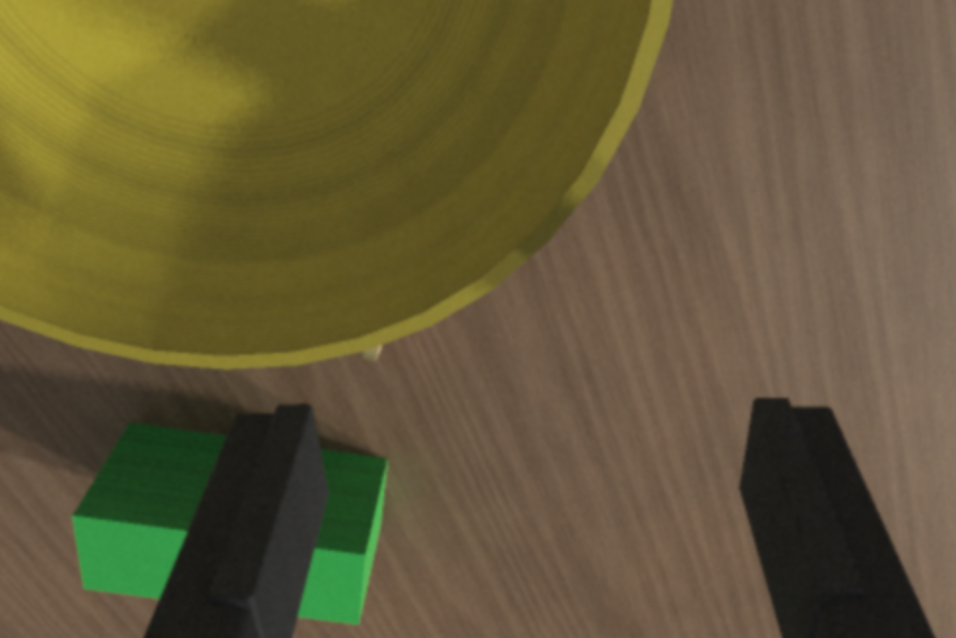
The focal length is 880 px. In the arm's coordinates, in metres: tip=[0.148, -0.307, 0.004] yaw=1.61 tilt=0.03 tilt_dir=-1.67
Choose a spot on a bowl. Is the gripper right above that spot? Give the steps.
Bowl: pixel (266, 59)
Where the gripper would land: (538, 259)
Gap right in the image ≈ -0.049 m
Gap up in the image ≈ 0.046 m
Image right, in the arm's axes = (cos(yaw), sin(yaw)) = (cos(1.61), sin(1.61)) = (-0.039, 0.999)
Image up, in the arm's axes = (-sin(yaw), cos(yaw)) = (-0.999, -0.039)
Move = gap right * image right + gap up * image up = -0.049 * (-0.039, 0.999) + 0.046 * (-0.999, -0.039) = (-0.044, -0.051) m
New position = tip + move = (0.148, -0.307) + (-0.044, -0.051) = (0.104, -0.358) m
Length of the move = sqrt((-0.044)^2 + (-0.051)^2) = 0.067 m
Lined up (within 0.02 m)? 0.067 >= 0.02, so no
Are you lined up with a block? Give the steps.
Block: pixel (165, 495)
Where the gripper would land: (538, 259)
Gap right in the image ≈ -0.084 m
Gap up in the image ≈ -0.050 m
Image right, in the arm's axes = (cos(yaw), sin(yaw)) = (cos(1.61), sin(1.61)) = (-0.039, 0.999)
Image up, in the arm's axes = (-sin(yaw), cos(yaw)) = (-0.999, -0.039)
Move = gap right * image right + gap up * image up = -0.084 * (-0.039, 0.999) + (-0.050) * (-0.999, -0.039) = (0.053, -0.082) m
New position = tip + move = (0.148, -0.307) + (0.053, -0.082) = (0.201, -0.389) m
Length of the move = sqrt(0.053^2 + (-0.082)^2) = 0.098 m
Lined up (within 0.02 m)? 0.098 >= 0.02, so no
